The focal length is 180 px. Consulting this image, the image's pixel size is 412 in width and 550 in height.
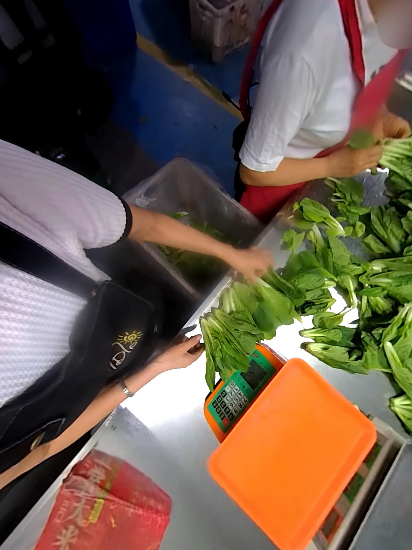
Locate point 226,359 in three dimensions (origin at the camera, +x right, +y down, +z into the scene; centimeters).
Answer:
(5.2, 21.2, 46.1)

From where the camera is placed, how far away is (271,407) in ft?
1.34

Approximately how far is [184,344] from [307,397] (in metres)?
0.30

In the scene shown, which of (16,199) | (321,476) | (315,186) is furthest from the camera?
(315,186)

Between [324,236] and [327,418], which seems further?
[324,236]

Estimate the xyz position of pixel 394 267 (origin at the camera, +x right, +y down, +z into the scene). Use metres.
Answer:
(0.532, -0.021, 0.517)

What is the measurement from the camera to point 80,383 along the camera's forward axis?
9.68 inches

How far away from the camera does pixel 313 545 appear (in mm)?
402

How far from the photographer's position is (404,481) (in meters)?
0.39

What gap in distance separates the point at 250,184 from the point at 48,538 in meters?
1.02

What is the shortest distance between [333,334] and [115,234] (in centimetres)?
59.8

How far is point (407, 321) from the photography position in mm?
481

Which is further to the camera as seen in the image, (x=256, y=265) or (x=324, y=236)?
(x=324, y=236)

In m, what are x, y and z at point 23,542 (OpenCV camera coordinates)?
(-0.435, 0.638, 0.436)

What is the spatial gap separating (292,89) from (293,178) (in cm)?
21.1

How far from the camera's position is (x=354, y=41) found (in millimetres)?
392

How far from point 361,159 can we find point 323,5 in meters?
0.29

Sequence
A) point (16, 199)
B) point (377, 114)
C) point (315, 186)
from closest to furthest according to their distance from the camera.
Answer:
point (16, 199)
point (377, 114)
point (315, 186)

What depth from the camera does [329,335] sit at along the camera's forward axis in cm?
51.6

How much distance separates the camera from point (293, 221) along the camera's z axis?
63.9 centimetres

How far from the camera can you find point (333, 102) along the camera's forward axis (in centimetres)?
38.3

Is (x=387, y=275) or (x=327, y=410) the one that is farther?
(x=387, y=275)

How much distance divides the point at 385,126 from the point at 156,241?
675 mm
